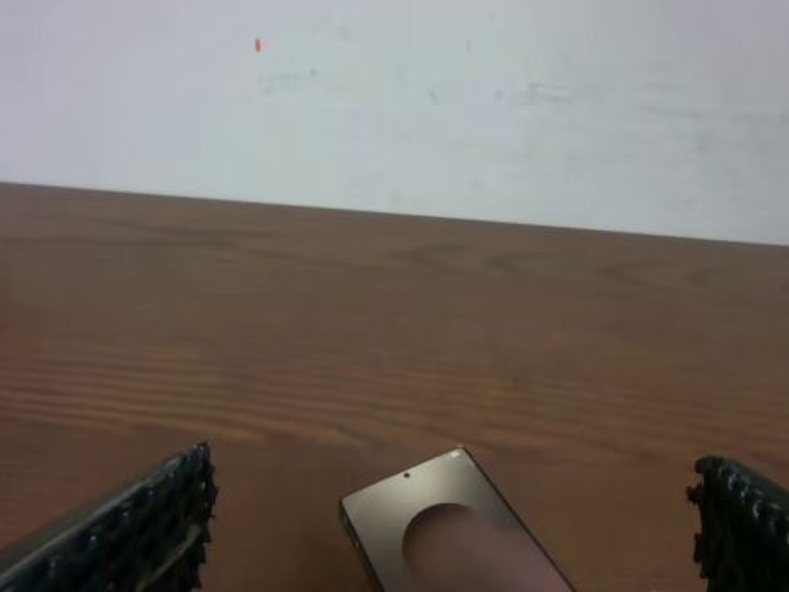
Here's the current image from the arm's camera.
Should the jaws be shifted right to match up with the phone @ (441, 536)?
no
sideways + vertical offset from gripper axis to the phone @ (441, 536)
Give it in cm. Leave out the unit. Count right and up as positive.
[-1.3, -15.5]
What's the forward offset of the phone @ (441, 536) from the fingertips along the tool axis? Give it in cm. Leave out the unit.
11.7
